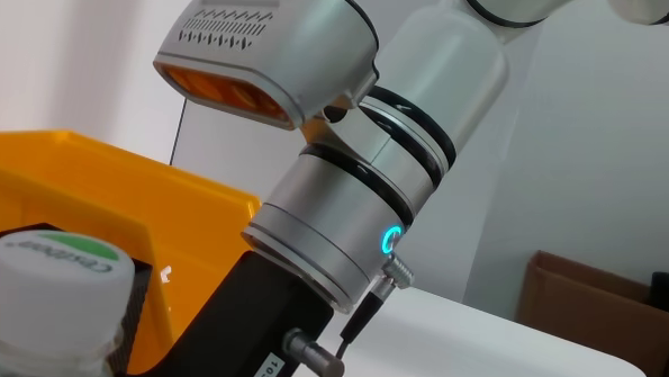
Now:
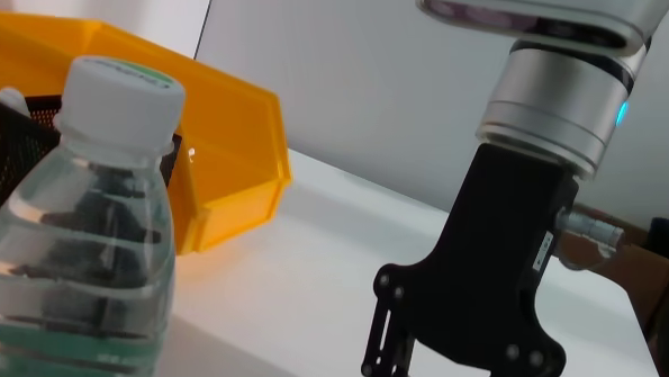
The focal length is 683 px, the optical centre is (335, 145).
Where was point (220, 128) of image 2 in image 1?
[199, 238]
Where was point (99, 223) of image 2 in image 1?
out of view
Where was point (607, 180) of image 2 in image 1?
[603, 236]
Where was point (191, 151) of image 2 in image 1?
[166, 270]
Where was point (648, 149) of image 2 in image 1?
[640, 201]
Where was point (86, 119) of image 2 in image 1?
[5, 324]
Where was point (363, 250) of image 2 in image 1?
[362, 355]
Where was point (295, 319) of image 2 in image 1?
out of view
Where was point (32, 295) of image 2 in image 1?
out of view
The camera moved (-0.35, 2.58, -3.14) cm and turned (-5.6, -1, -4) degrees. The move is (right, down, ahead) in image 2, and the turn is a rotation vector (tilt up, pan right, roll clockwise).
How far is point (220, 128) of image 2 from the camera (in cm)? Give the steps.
Match in image 1: (199, 238)
Lens distortion: small
Corrected for the turn = (199, 238) rotated by (5.6, 1, 4) degrees = (209, 161)
Shift in y = 161 − 128 = 33 px
Pixels from centre = 161 − 145 = 16 px
Depth = (focal length × move down − pixels from centre × move ahead) / shift = (683 × 2.58 − 16 × (-3.14)) / 33 = (1762.14 − (-50.24)) / 33 = 1812.38 / 33 = 54.9 cm
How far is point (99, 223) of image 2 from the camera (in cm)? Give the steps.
Match in image 1: out of view, so can't triangulate
Estimated depth ≈ 19.0 cm
